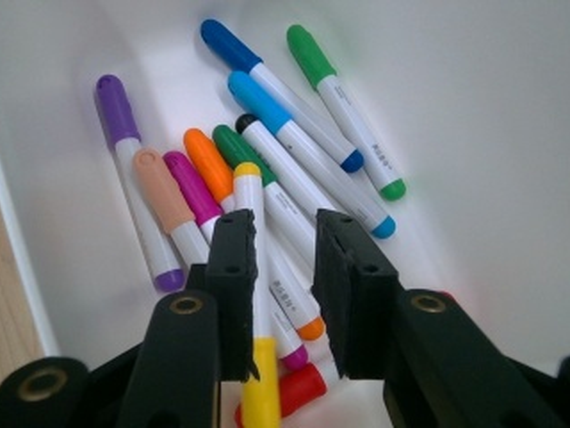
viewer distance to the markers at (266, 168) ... 226mm
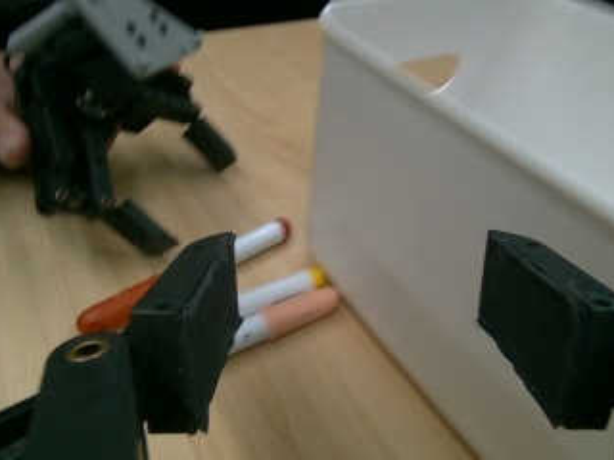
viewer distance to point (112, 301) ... 219mm
